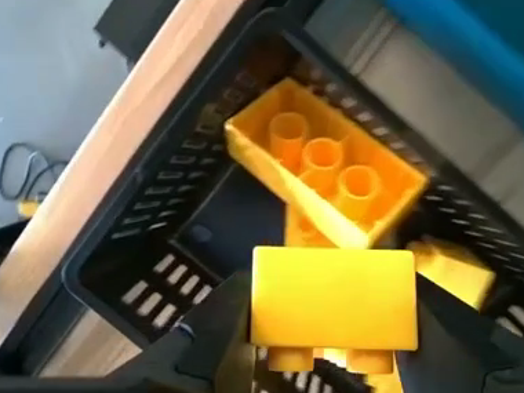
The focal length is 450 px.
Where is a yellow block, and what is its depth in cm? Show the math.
Position in the image: (367, 199)
Opposite edges: (244, 108), (395, 221)
Span in the image = sqrt((395 - 244)^2 + (221 - 108)^2) = 189 px
Actual span: about 6.6 cm
Depth = focal length * actual span / span in the image = 450 * 6.6 / 189 = 15.7 cm
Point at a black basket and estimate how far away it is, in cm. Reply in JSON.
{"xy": [186, 218], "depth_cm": 19.3}
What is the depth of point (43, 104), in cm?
107.0
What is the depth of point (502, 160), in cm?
18.1
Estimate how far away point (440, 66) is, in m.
0.175
